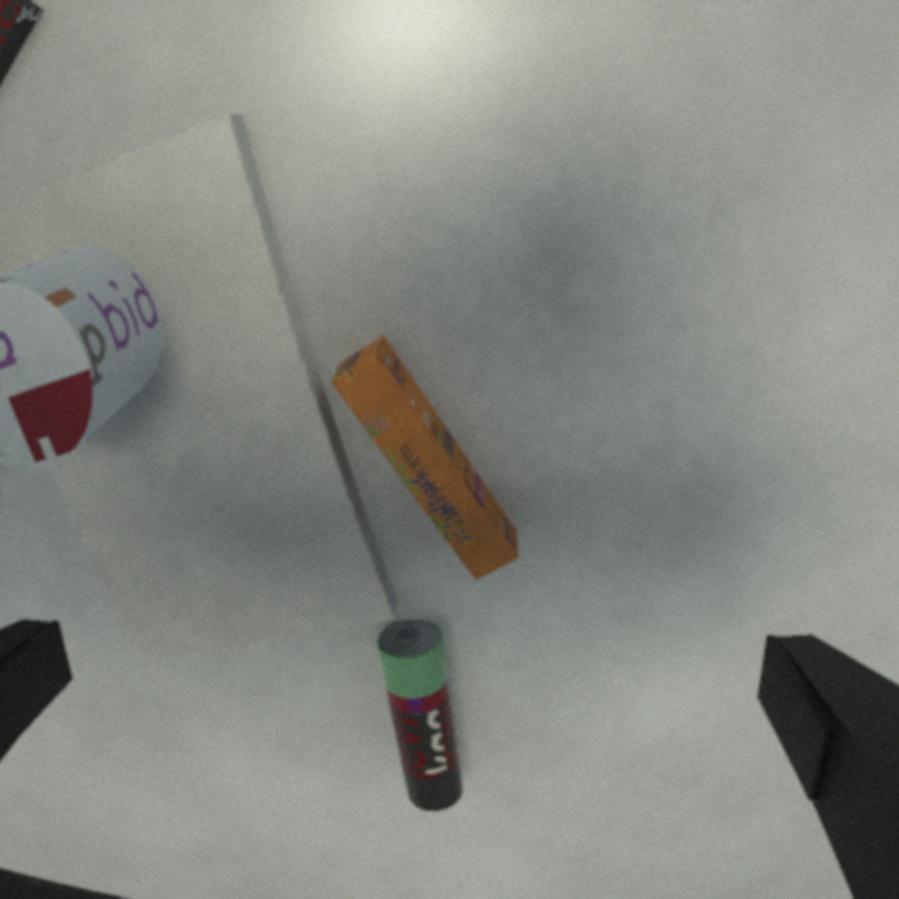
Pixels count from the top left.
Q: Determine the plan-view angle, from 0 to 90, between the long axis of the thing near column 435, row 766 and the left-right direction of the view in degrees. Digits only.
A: 85
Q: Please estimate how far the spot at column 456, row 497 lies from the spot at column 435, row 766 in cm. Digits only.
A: 9.1
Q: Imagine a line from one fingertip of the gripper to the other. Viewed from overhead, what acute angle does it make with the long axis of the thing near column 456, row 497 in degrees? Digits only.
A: 60
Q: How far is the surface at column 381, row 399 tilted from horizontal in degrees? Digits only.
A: 0
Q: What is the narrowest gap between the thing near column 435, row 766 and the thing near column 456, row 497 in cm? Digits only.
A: 2.5
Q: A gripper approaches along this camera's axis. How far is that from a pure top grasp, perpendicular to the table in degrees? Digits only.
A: 24
